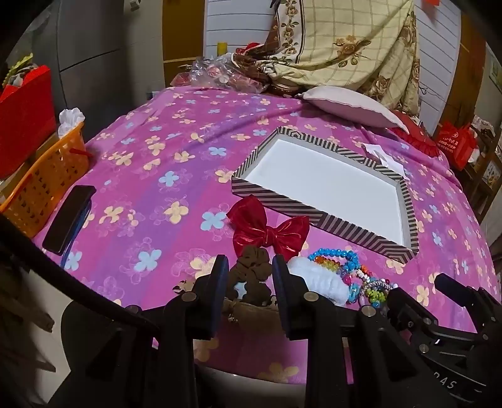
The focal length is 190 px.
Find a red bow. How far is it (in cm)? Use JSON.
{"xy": [248, 217], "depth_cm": 24.7}
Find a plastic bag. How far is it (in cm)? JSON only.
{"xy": [220, 74], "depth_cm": 83.0}
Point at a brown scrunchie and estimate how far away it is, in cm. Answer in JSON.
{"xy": [253, 269], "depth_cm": 21.5}
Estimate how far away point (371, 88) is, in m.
0.76
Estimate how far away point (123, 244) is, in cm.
23.9
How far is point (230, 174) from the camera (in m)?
0.35
